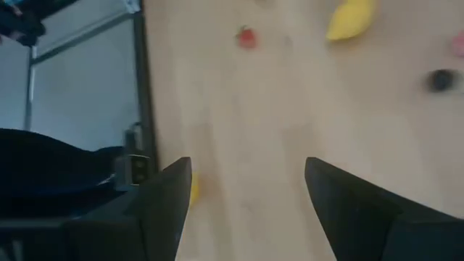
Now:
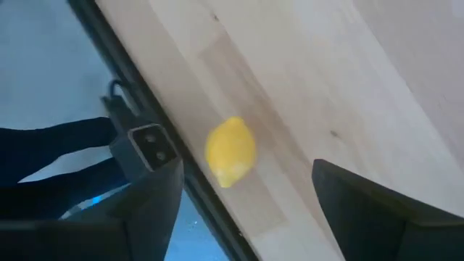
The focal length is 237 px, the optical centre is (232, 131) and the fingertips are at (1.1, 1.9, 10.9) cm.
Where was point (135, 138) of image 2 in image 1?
[131, 160]
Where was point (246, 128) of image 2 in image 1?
[196, 180]
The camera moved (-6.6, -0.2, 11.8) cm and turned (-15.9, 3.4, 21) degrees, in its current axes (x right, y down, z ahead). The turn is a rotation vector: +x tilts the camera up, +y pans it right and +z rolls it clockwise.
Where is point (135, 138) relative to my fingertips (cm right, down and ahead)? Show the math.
Match in image 1: (131, 160)
Lens distortion: small
Without the rotation = (131, 160) rotated by (15.9, -3.4, -21) degrees = (122, 133)
Disparity in x = 122 - 135 = -13 px
Pixels from centre = 122 - 232 = -110 px
Depth = (focal length * move right - pixels from centre * move ahead) / disparity = (237 * (-6.6) - (-110) * 11.8) / (-13) = (-1564.2 - (-1298)) / (-13) = -266.2 / (-13) = 20.5 cm
Right of the camera = (x - centre x) * depth / focal length = (135 - 232) * 20.5 / 237 = -8.4 cm
Down from the camera = (y - centre y) * depth / focal length = (138 - 131) * 20.5 / 237 = 0.6 cm
From the fingertips = (right, down, depth) - fingertips = (-8.4, 0.6, 20.5) - (1.1, 1.9, 10.9) = (-9.5, -1.3, 9.6) cm
Between the fingers? no
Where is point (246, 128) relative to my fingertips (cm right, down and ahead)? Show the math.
Match in image 1: (196, 180)
Lens distortion: small
Without the rotation = (196, 180) rotated by (15.9, -3.4, -21) degrees = (191, 127)
Disparity in x = 191 - 246 = -55 px
Pixels from centre = 191 - 232 = -41 px
Depth = (focal length * move right - pixels from centre * move ahead) / disparity = (237 * (-6.6) - (-41) * 11.8) / (-55) = (-1564.2 - (-483.8)) / (-55) = -1080.4 / (-55) = 19.6 cm
Right of the camera = (x - centre x) * depth / focal length = (246 - 232) * 19.6 / 237 = 1.2 cm
Down from the camera = (y - centre y) * depth / focal length = (128 - 131) * 19.6 / 237 = -0.2 cm
From the fingertips = (right, down, depth) - fingertips = (1.2, -0.2, 19.6) - (1.1, 1.9, 10.9) = (0.1, -2.1, 8.7) cm
Between the fingers? no
